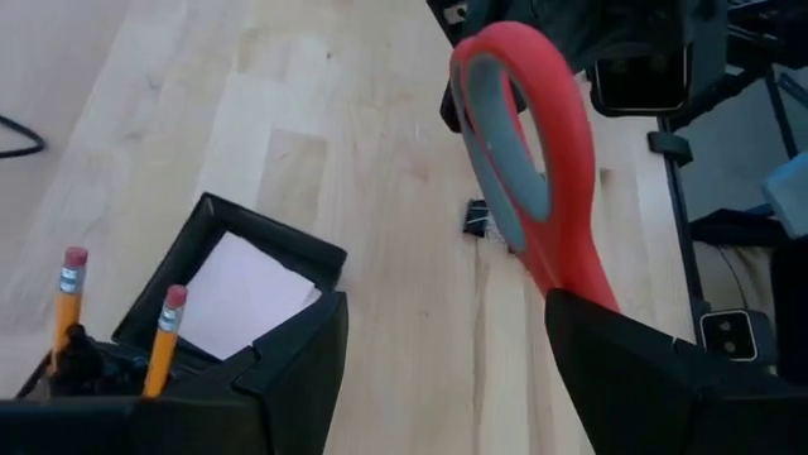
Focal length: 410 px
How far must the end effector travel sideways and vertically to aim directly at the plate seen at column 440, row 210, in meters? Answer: The camera can't see the plate from here.
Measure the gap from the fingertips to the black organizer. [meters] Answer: roughly 0.210 metres
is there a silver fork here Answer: no
